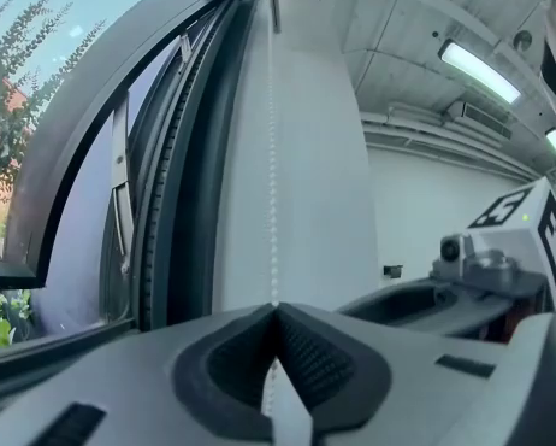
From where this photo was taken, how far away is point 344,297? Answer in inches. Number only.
8.9
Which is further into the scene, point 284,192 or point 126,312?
point 284,192
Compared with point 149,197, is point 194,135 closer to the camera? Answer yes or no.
no
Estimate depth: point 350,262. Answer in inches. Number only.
9.3
